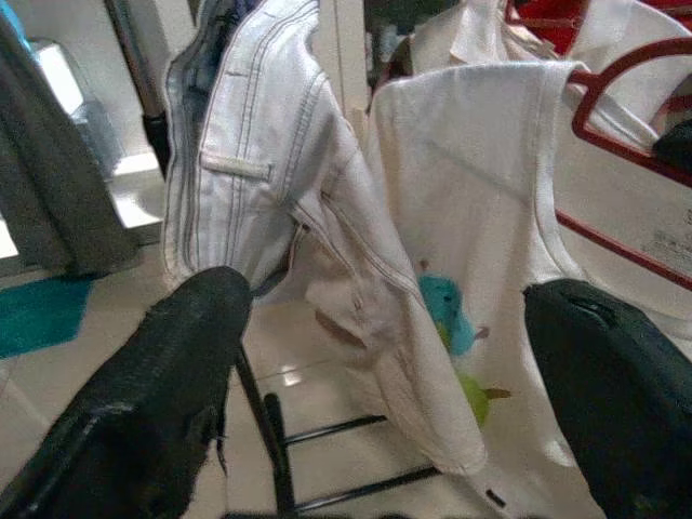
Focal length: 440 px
Tell me the distance from the viewpoint to the jacket at (271, 184). Answer in a sentence.
Along the camera's viewing axis, the jacket at (271, 184) is 332 mm out.

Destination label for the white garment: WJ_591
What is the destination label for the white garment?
The destination label for the white garment is WJ_591.

What's the camera depth reading for the point at (407, 204)? Answer in a sentence.
From the look of it, the point at (407, 204) is 374 mm from the camera.

What distance separates the point at (614, 142) from the jacket at (271, 184)? Answer in a sentence.
The distance from the point at (614, 142) to the jacket at (271, 184) is 225 mm.

dist the point at (401, 397) to the point at (440, 292)? Answer in a sentence.
From the point at (401, 397) to the point at (440, 292) it is 128 mm.

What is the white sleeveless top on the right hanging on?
A red hanger

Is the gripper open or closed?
The gripper is open, with its two black fingers spread apart.

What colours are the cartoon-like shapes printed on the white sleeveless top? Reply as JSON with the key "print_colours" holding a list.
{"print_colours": ["blue", "green"]}

